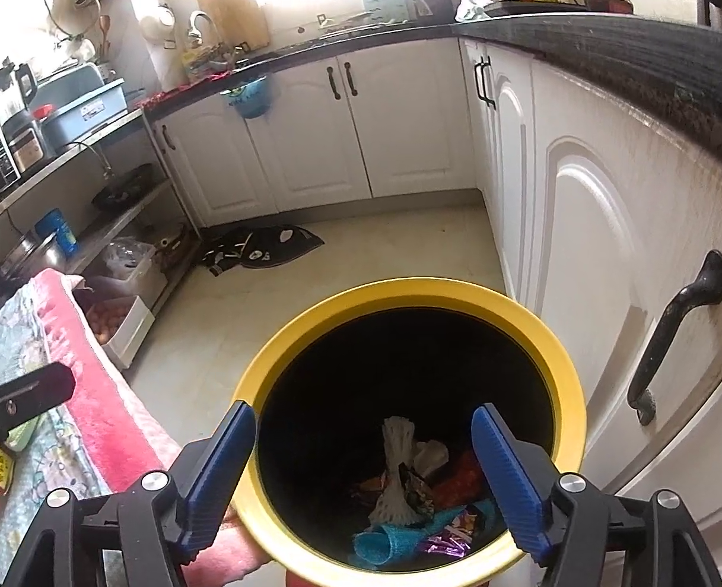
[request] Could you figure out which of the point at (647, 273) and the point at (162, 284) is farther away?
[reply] the point at (162, 284)
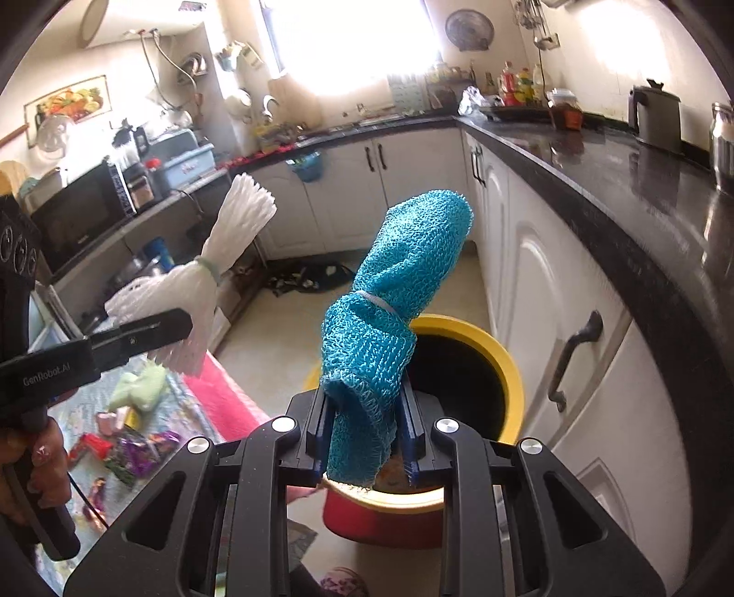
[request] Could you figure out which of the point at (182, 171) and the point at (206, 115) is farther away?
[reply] the point at (206, 115)
